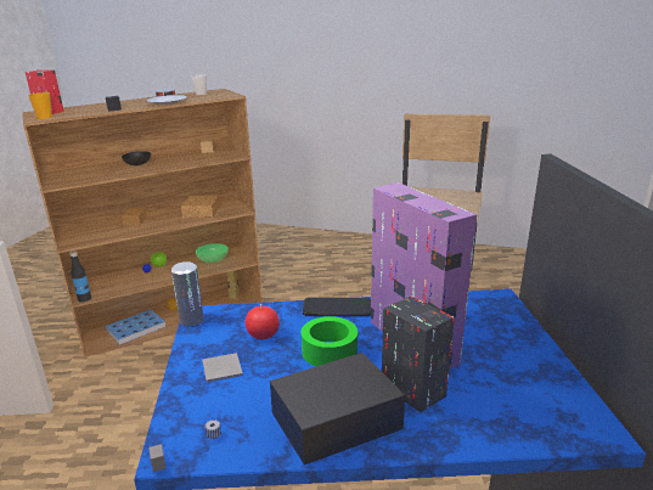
distance between the spot at pixel <461, 294> and the box at <421, 255>:
9.4 centimetres
the spot at pixel <184, 304> compared to the box at <421, 255>, nearer:
the box at <421, 255>
camera-to-can at <187, 293> distance:
112.7 centimetres
Euclidean the spot at pixel <367, 349>–the spot at pixel <472, 202>:
190.9 centimetres
Euclidean the spot at pixel <407, 345>–the can at <187, 293>:
48.4 centimetres
